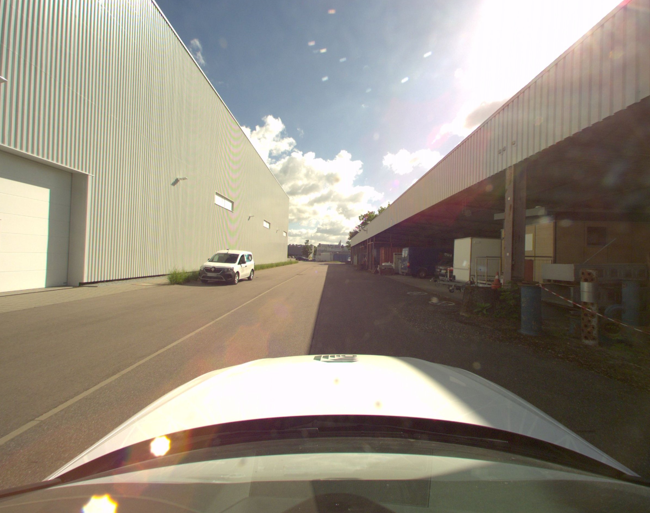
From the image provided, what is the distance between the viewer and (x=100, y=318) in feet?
21.1

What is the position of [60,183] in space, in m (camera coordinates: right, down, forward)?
(-10.05, -2.73, 10.30)

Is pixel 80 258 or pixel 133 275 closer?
pixel 80 258

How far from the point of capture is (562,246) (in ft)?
25.2

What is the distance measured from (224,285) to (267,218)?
91.3 ft

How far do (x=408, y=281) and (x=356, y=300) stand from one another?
853 centimetres

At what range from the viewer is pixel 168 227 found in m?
16.0

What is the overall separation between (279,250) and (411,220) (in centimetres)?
3001

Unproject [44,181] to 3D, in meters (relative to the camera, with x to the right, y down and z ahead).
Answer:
(-10.05, -2.66, 9.76)

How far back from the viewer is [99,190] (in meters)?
11.3

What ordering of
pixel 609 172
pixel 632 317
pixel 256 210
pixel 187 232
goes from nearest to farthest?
pixel 632 317
pixel 609 172
pixel 187 232
pixel 256 210

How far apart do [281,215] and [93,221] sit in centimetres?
4069

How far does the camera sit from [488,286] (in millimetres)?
7083

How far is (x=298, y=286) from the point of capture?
45.3ft

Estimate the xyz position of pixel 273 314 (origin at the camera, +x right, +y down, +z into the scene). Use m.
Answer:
(-1.41, 1.58, 7.38)

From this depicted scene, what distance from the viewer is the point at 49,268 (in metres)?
10.0

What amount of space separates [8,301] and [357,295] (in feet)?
34.6

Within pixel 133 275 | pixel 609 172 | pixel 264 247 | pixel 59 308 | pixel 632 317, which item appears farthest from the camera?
pixel 264 247

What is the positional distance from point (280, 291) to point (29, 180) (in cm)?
949

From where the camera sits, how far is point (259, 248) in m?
36.2

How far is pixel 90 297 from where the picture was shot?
8729 millimetres

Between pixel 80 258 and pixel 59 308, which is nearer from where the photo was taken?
pixel 59 308
